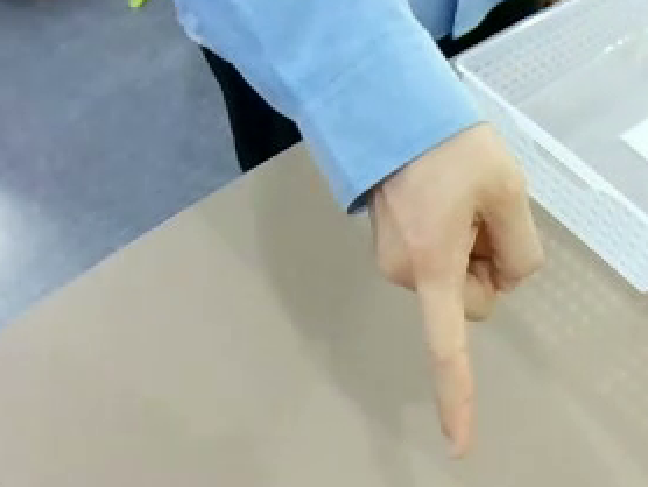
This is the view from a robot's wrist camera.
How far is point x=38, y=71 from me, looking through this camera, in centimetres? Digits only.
203.6

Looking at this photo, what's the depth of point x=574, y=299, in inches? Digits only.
22.3

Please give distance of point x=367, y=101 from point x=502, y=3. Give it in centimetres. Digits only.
48.2

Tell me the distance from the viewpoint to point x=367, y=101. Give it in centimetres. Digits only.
39.8

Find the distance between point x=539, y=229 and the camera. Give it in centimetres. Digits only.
60.5

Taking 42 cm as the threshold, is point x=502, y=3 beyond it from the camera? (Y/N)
Y

